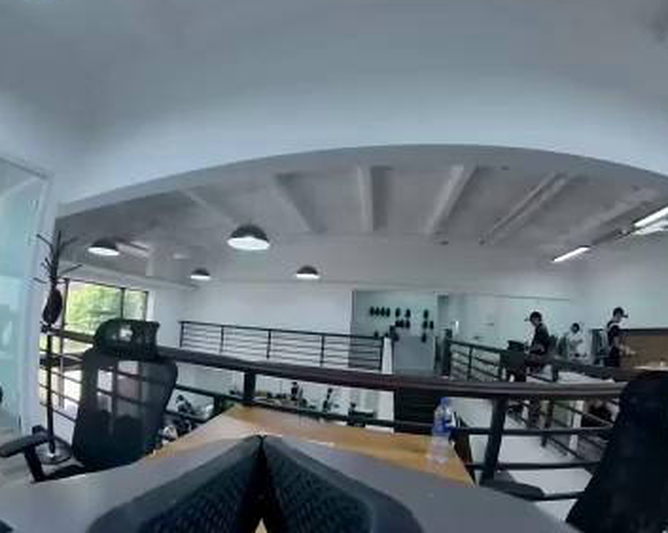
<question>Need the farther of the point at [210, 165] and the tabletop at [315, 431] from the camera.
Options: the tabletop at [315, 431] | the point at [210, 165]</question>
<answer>the point at [210, 165]</answer>
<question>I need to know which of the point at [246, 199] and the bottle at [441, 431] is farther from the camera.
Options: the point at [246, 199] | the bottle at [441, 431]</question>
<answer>the point at [246, 199]</answer>
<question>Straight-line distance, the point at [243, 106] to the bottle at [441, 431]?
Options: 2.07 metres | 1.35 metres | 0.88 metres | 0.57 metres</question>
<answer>2.07 metres</answer>
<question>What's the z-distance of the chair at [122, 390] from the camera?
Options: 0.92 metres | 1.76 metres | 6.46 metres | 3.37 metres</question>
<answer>0.92 metres</answer>
